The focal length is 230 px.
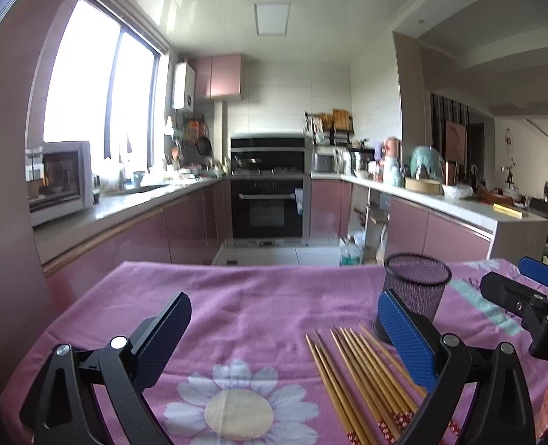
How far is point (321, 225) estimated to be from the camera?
8.135 feet

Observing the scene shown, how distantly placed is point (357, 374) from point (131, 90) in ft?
7.458

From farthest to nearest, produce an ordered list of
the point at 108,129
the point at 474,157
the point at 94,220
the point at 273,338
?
the point at 474,157 → the point at 108,129 → the point at 94,220 → the point at 273,338

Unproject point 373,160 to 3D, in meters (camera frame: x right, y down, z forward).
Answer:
(0.918, -0.575, 1.959)

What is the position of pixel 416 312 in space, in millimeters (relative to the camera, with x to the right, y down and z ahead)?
(155, 98, 205)

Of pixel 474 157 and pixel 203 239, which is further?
pixel 474 157

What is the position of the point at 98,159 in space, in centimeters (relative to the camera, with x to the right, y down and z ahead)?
(-120.7, -43.4, 121.0)

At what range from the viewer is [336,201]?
2.402m

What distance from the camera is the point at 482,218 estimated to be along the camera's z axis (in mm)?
560

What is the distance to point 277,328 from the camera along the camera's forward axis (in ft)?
0.903

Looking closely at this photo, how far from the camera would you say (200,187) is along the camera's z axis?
5.314 feet

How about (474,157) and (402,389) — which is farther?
(474,157)

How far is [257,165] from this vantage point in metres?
2.567

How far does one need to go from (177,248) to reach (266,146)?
1.885 m

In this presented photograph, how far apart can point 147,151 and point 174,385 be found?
2.312 metres

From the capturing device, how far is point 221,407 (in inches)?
6.16

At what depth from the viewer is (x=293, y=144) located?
8.740ft

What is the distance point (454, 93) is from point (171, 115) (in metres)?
3.976

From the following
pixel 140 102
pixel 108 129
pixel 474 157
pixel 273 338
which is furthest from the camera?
pixel 474 157

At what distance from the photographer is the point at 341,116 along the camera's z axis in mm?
2650

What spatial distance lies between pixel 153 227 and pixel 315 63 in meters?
2.835

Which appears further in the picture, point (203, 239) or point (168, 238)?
point (203, 239)

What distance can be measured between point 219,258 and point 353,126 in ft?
7.384
